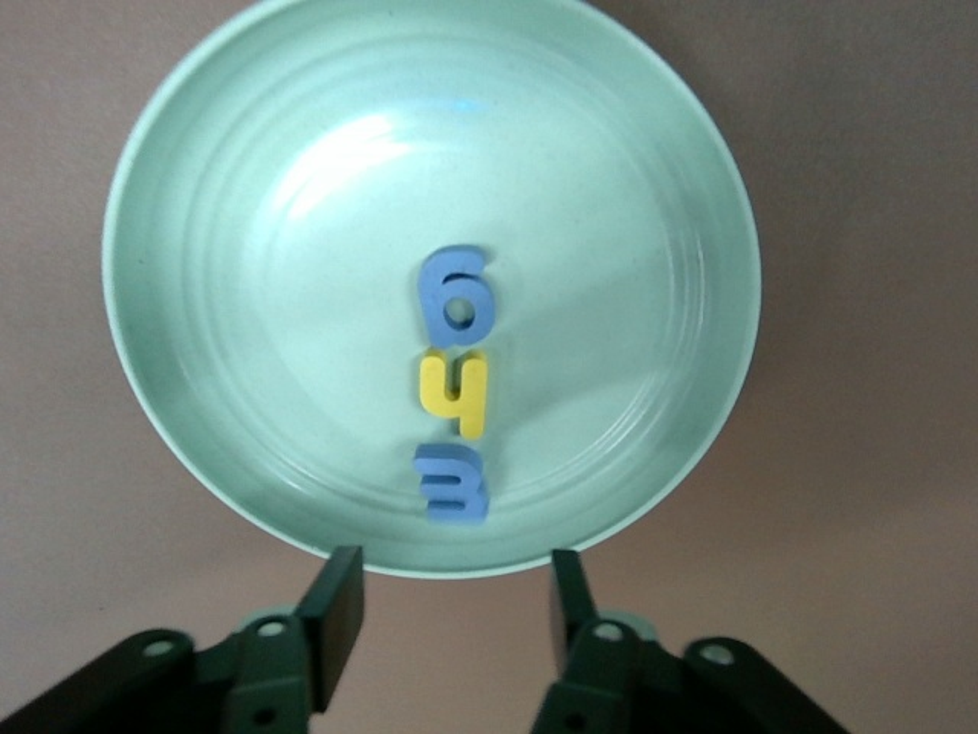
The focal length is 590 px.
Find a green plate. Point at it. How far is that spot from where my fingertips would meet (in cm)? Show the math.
Where the fingertips would meet: at (456, 597), depth: about 16.4 cm
Green plate: at (333, 141), depth: about 17.8 cm
Forward = object depth - fingertip depth = 17.8 - 16.4 = 1.4 cm
Right of the fingertips: about -3.8 cm
Down from the fingertips: about -13.2 cm
Distance = sqrt(forward^2 + right^2 + down^2) = sqrt(1.4^2 + (-3.8)^2 + (-13.2)^2) = 13.8 cm
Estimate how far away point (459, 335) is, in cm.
19.9
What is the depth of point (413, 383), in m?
0.22
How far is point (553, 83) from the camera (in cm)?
16.7
